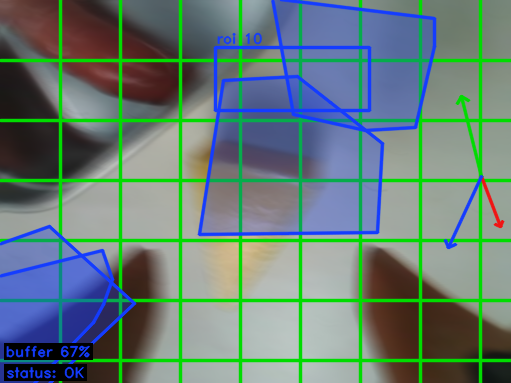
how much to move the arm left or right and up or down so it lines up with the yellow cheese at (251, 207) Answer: You'd go 3 millimeters to the left and 7 millimeters up.
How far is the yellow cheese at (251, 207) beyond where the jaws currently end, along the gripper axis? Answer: Approximately 35 millimeters.
